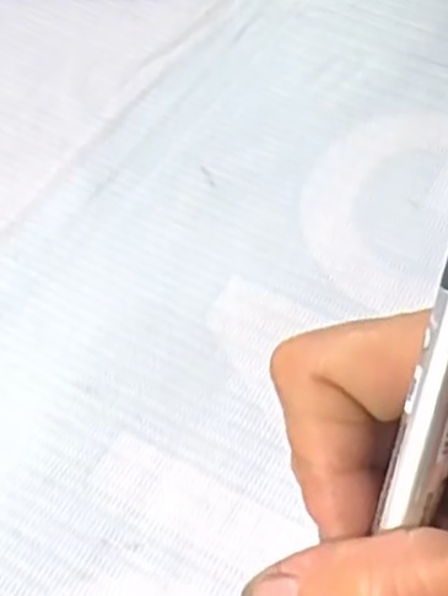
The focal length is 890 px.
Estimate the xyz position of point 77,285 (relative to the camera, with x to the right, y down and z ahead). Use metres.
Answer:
(-0.042, -0.004, 0.259)

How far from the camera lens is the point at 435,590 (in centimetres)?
14.9

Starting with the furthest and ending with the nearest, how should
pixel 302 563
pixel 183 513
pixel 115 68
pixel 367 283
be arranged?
pixel 115 68
pixel 367 283
pixel 183 513
pixel 302 563

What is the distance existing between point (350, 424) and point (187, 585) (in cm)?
6.8

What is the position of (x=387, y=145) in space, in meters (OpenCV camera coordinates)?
(0.054, -0.050, 0.286)

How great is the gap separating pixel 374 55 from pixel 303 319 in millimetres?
115

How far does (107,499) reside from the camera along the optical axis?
0.223 m

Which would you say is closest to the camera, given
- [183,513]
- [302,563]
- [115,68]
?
[302,563]

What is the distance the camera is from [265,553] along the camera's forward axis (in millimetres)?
214

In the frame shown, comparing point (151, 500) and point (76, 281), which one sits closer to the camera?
point (151, 500)

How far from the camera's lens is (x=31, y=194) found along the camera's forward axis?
0.279 m

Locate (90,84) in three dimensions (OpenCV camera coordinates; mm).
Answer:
(-46, -74, 305)

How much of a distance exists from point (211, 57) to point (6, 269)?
10.9 cm

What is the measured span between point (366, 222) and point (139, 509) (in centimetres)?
11.0

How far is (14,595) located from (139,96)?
165mm

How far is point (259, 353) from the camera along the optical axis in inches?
9.60

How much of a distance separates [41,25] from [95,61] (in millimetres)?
30

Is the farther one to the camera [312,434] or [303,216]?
[303,216]

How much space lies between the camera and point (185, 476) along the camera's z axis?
22.5 cm

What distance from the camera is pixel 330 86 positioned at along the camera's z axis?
30.3cm

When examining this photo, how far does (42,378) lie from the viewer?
0.241 meters

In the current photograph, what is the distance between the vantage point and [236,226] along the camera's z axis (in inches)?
10.57

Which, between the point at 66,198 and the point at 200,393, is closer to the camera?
the point at 200,393
